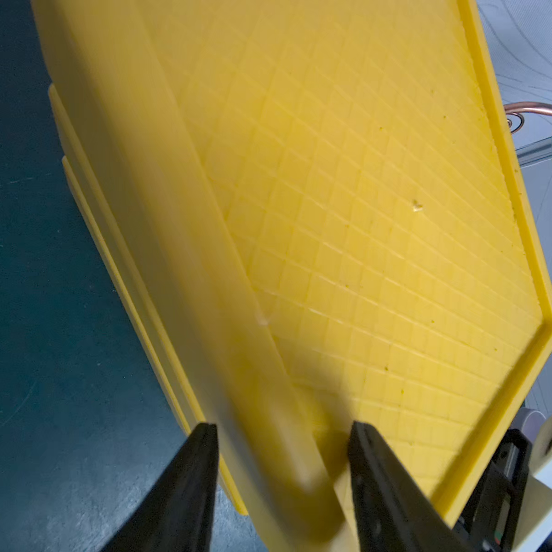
Centering the claw on the yellow box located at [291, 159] means moving it 0.0 inches to the right and 2.9 inches up.
The forward distance from the fingertips along the gripper's pointing direction to the yellow box is 1.1 inches.
